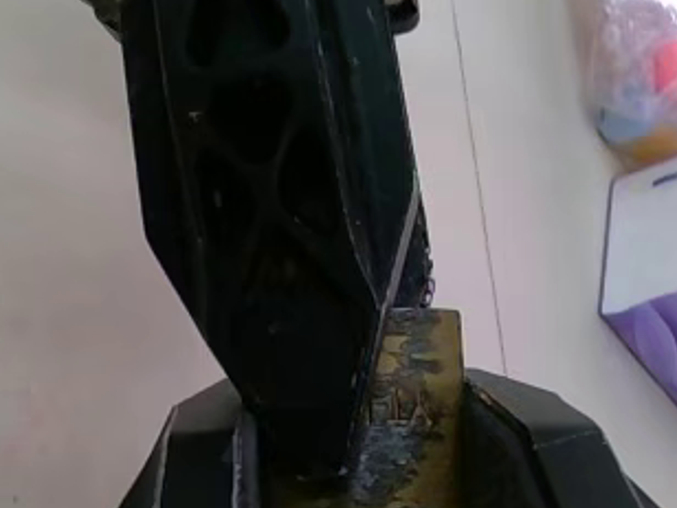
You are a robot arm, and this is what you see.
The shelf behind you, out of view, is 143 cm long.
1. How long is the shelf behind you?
143 cm
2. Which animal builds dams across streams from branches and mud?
The beaver
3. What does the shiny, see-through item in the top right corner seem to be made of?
Clear plastic
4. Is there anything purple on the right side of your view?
Yes, there is a purple area on the white item at the right.
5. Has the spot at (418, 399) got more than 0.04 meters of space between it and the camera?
Yes
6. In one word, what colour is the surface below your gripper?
White
